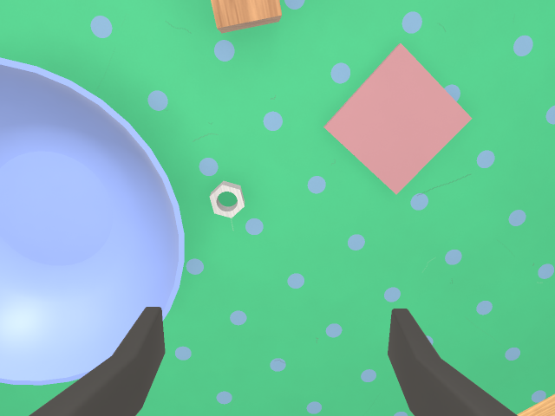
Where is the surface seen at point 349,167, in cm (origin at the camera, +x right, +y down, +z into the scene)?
(4.6, -2.6, 27.2)

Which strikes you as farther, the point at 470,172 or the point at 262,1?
the point at 470,172

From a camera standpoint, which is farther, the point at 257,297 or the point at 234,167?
the point at 257,297

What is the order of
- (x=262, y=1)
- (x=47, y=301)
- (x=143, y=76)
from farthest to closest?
(x=47, y=301) → (x=143, y=76) → (x=262, y=1)

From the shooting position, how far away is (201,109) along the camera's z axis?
0.257m

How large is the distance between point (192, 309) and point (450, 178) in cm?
19.4

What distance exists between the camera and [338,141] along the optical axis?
267mm

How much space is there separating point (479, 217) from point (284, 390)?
0.615 ft

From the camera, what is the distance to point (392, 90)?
0.255 metres

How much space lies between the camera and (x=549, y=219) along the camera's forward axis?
290 mm

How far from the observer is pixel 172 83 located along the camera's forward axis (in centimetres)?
25.2

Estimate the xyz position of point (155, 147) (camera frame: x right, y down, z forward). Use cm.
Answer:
(-7.5, -3.7, 26.3)

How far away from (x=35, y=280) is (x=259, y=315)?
0.149 meters

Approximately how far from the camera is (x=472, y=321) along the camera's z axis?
1.024 ft

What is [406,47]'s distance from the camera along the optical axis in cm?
25.2

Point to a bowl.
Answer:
(76, 229)

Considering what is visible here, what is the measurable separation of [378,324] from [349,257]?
58 millimetres

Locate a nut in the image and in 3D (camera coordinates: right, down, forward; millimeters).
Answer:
(220, 207), at (-36, 0, 269)

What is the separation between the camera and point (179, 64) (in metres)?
0.249

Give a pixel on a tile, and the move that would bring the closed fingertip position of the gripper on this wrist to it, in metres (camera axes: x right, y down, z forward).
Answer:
(397, 120), offset (0.073, -0.102, 0.093)
